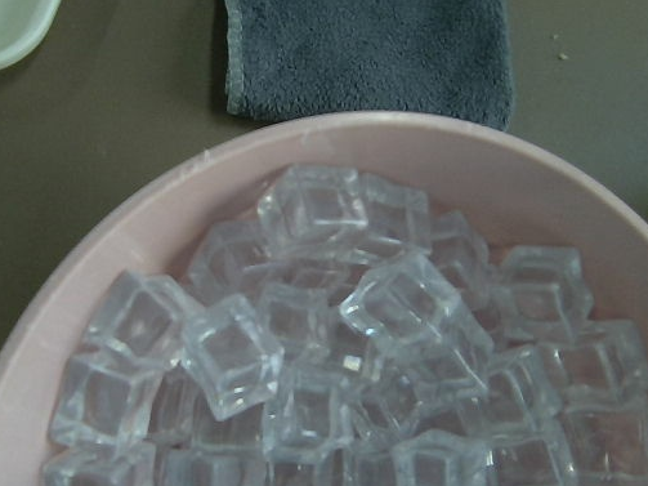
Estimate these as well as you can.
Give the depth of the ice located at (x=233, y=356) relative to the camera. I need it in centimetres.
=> about 17 cm
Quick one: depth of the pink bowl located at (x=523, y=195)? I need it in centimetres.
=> about 17 cm
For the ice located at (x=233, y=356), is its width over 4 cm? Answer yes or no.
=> no
